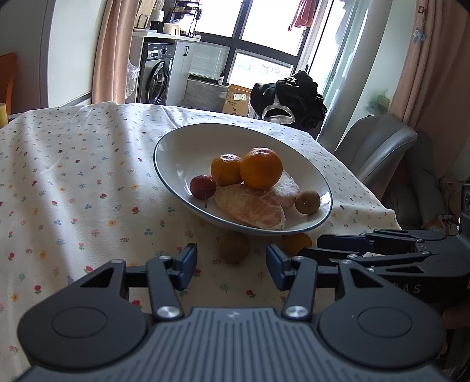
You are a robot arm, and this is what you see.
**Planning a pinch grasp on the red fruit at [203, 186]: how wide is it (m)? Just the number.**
0.026

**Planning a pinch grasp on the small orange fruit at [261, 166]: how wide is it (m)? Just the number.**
0.042

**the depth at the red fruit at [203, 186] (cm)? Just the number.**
21.1

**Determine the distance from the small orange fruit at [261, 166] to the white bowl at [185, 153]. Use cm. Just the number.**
10.3

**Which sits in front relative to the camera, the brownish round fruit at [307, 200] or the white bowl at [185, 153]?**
brownish round fruit

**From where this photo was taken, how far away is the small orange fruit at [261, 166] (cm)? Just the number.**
20.2

